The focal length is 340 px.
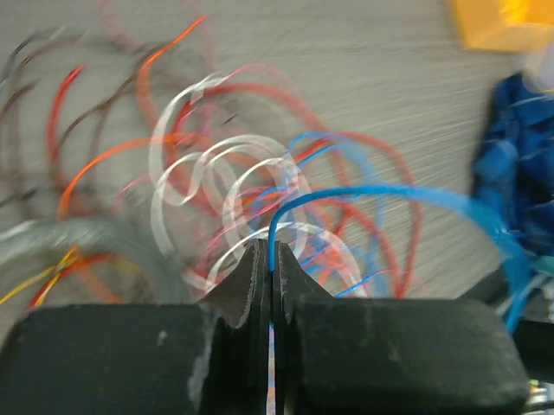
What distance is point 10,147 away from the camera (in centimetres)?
18.7

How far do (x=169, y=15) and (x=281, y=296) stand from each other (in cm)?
24.5

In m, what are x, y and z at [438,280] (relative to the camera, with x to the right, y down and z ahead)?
(0.168, 0.075, 0.354)

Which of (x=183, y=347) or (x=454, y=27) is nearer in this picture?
(x=183, y=347)

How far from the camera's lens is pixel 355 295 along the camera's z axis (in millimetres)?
292

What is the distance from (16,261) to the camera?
7.08 inches

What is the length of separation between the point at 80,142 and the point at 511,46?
55.9 centimetres

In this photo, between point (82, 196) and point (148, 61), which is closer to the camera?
point (82, 196)

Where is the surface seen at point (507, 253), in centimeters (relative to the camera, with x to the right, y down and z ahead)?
(29.3, 5.7, 42.9)

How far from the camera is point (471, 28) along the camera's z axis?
43.2cm

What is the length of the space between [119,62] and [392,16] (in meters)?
0.31

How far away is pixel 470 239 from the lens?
1.290 ft

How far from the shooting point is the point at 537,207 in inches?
16.06

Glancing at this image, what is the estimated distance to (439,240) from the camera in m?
0.36

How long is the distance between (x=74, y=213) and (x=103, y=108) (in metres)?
0.07

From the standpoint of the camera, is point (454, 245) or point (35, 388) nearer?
point (35, 388)

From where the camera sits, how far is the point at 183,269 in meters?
0.21

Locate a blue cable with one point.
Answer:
[363, 190]
